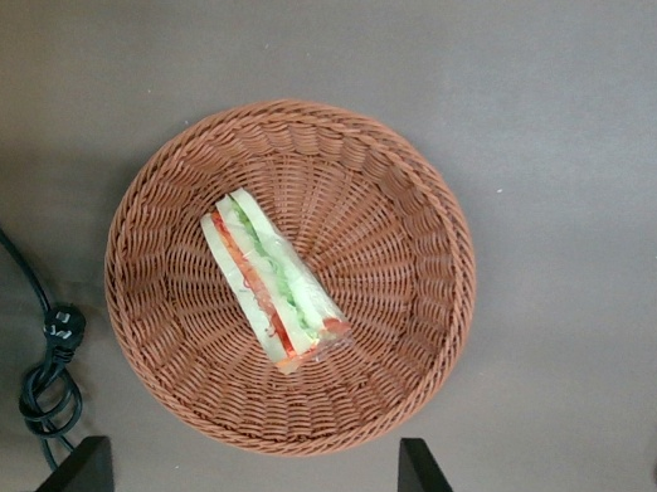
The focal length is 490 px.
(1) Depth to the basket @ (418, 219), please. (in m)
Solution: 0.388
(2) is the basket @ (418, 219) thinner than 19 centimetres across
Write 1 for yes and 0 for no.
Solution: 0
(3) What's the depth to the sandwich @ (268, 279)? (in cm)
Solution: 34.2
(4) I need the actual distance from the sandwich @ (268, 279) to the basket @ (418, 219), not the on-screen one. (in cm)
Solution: 13.4
